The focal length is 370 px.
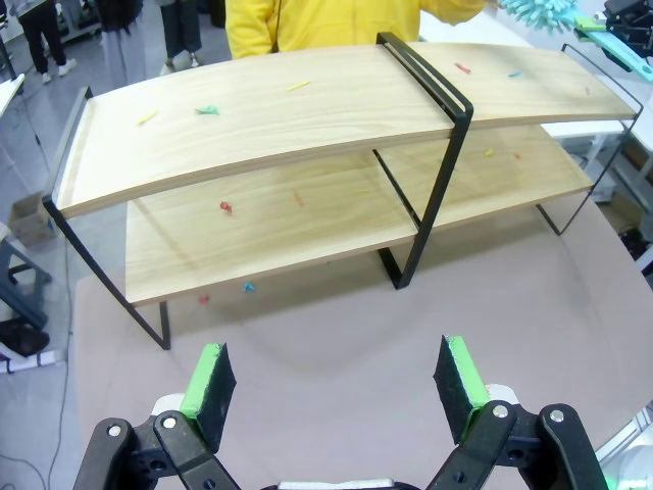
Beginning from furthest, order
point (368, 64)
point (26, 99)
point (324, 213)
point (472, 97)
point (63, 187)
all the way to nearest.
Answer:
point (26, 99) > point (324, 213) > point (368, 64) > point (472, 97) > point (63, 187)

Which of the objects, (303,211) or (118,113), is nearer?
(118,113)

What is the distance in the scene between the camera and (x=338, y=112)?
0.349m

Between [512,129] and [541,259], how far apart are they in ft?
0.885

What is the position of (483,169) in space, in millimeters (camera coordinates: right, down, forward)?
(262, -135, 573)

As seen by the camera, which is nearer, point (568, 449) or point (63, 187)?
point (568, 449)

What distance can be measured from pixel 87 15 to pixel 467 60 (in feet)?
13.952

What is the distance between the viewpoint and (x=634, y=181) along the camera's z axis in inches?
63.72

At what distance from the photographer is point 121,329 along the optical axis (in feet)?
1.852

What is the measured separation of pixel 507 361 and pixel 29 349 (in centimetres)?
168.4

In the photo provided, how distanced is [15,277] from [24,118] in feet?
5.421

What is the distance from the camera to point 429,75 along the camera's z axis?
0.373m

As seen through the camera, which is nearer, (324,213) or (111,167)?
(111,167)

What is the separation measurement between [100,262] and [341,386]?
1.277 m

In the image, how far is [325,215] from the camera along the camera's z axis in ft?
1.660

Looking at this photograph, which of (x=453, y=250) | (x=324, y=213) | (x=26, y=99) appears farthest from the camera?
(x=26, y=99)

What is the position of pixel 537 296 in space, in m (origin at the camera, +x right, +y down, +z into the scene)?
(0.399, 0.087, 0.620)

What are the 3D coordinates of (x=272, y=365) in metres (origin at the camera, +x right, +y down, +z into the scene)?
(-0.082, 0.177, 0.545)

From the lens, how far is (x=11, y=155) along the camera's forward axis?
6.130 feet

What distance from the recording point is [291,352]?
1.835ft

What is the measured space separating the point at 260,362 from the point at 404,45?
19.51 inches

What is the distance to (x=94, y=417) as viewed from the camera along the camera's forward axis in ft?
1.558

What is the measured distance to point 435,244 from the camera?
2.230ft
